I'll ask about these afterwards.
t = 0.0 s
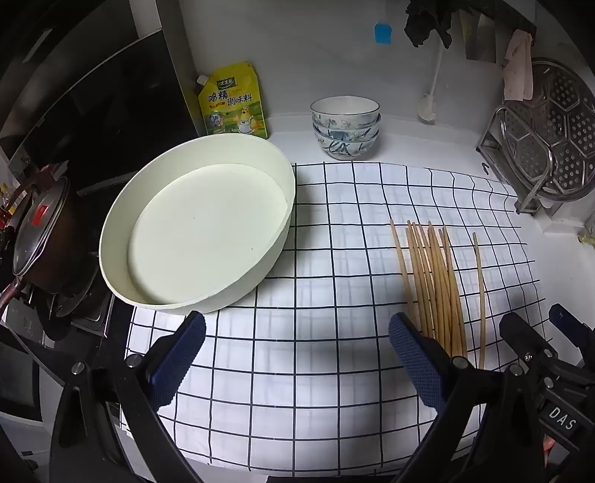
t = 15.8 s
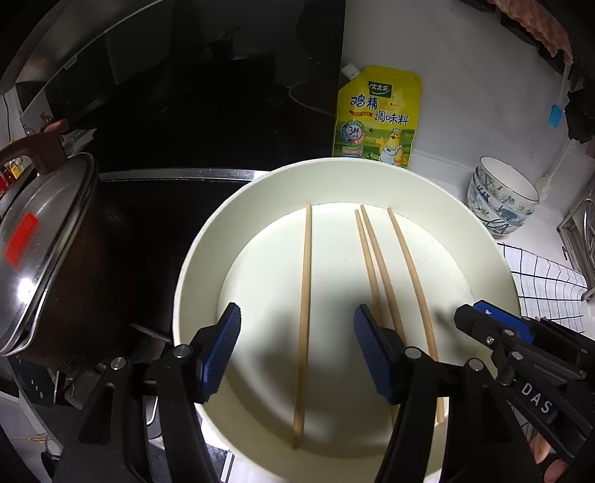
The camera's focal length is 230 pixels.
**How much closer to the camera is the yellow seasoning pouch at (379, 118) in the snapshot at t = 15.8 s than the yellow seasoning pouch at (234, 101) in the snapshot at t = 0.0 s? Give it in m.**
0.102 metres.

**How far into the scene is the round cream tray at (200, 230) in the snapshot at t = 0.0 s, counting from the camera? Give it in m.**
Around 0.300 metres.

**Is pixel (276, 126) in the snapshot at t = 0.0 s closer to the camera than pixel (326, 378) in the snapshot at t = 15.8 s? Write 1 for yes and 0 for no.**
0

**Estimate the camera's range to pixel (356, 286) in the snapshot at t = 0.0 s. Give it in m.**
Around 0.271 metres.

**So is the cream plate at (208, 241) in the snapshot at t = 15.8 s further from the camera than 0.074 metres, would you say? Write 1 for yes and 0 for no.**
1

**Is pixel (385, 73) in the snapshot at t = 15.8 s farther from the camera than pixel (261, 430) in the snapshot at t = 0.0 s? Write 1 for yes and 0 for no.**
1

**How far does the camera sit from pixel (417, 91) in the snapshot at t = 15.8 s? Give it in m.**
Around 0.244 metres.

